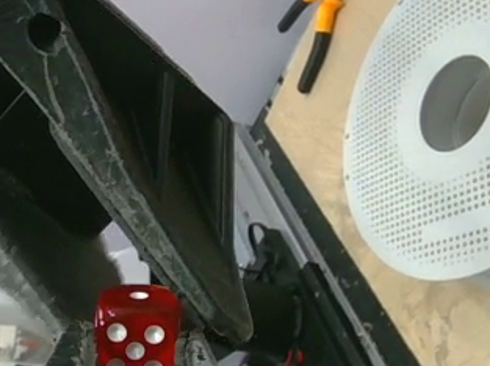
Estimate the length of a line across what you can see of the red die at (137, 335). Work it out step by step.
Actual size ≈ 1.5 cm
Endpoints: (94, 332), (173, 339)
Size in pixels = √((173 − 94)² + (339 − 332)²) = 79 px
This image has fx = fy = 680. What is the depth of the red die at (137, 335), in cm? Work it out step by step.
Distance from the camera = focal length × actual size / size in pixels = 680 × 1.5 / 79 = 12.9 cm
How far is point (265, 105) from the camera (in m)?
0.794
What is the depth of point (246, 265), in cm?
68.3
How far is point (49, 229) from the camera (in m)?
0.191
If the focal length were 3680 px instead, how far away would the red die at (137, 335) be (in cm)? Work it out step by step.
Distance from the camera = focal length × actual size / size in pixels = 3680 × 1.5 / 79 = 69.9 cm
